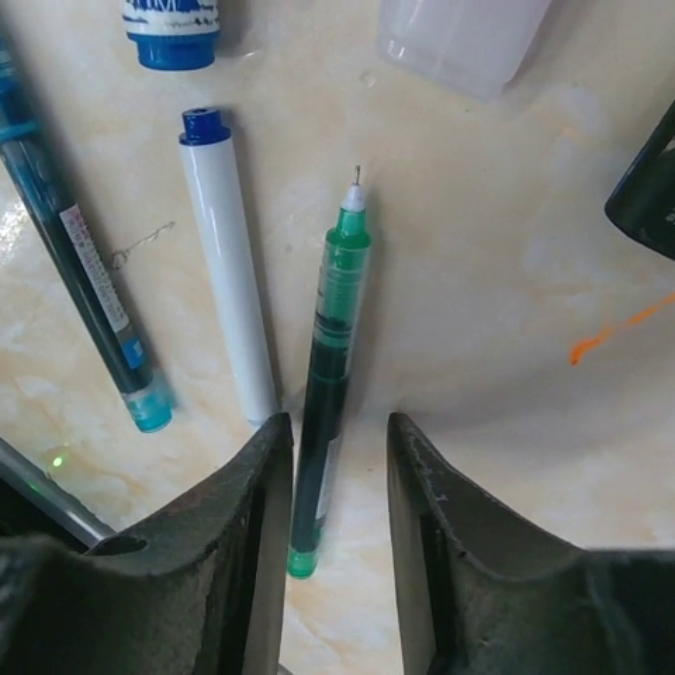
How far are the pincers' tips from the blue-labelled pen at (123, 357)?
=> The gap between the jaw tips and the blue-labelled pen at (123, 357) is about 0.055 m.
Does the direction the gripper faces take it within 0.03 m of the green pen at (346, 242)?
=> No.
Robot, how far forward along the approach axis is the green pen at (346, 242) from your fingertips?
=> Only counting the approach direction, the green pen at (346, 242) is forward of the fingertip plane by 0.010 m.
